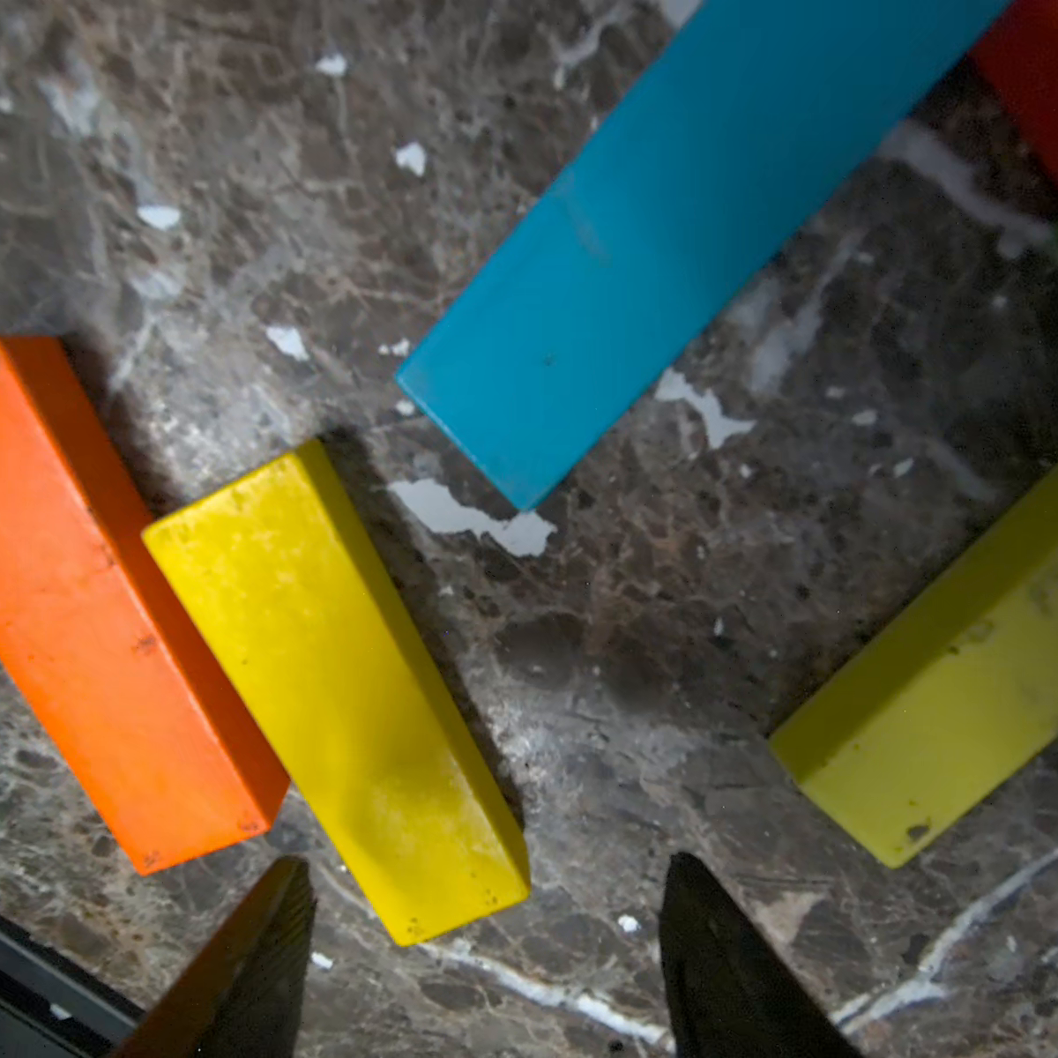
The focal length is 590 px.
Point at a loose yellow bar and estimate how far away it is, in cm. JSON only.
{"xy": [338, 687], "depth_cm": 10.3}
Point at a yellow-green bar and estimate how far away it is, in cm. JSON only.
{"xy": [1050, 623], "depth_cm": 9.9}
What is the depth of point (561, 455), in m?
0.09
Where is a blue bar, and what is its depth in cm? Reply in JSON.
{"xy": [666, 227], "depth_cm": 8.4}
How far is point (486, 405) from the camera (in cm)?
9.0
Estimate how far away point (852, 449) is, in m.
0.11
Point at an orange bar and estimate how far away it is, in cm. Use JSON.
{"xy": [60, 596], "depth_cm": 9.8}
